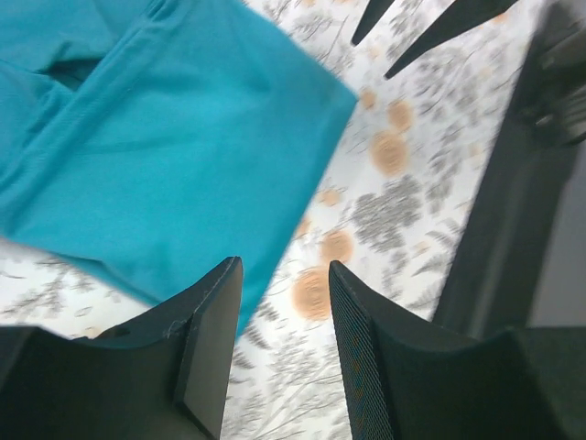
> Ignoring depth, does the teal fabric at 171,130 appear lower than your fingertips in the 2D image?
No.
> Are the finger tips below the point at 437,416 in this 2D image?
No.
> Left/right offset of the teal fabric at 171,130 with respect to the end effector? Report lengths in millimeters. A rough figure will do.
76 mm to the left.
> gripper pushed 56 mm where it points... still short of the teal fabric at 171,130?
Yes.
